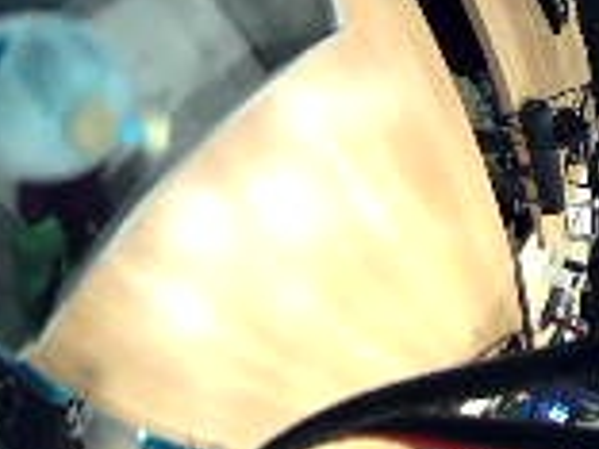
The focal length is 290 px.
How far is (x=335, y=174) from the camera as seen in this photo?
0.38 m

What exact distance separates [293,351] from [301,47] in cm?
39.8

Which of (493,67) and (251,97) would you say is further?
(493,67)

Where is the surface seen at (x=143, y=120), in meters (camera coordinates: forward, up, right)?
(0.270, 0.100, -0.163)

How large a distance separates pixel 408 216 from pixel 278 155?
242mm

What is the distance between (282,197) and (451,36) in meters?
0.70

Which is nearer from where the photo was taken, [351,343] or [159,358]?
[159,358]

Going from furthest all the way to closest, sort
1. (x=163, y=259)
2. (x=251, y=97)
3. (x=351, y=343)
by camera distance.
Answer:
(x=351, y=343) > (x=163, y=259) > (x=251, y=97)

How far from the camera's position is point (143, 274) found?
31.6 centimetres

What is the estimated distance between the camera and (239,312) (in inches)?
14.78

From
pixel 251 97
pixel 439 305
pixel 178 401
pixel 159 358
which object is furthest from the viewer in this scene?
pixel 439 305

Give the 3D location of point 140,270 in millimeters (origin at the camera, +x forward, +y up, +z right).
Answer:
(314, -54, -182)

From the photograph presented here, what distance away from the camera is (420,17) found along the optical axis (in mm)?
352

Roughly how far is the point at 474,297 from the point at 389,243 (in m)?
0.35

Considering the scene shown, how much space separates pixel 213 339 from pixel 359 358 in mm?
262

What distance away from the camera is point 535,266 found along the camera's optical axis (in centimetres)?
81.7

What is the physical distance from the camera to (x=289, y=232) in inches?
14.71

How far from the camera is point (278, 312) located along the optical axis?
15.65 inches

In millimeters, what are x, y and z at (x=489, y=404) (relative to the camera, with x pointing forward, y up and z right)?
(982, -848, 797)

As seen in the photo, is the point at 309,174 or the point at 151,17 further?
the point at 309,174

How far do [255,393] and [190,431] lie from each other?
0.422 feet

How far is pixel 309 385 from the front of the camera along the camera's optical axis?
1.495 ft

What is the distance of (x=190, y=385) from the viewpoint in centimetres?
37.2
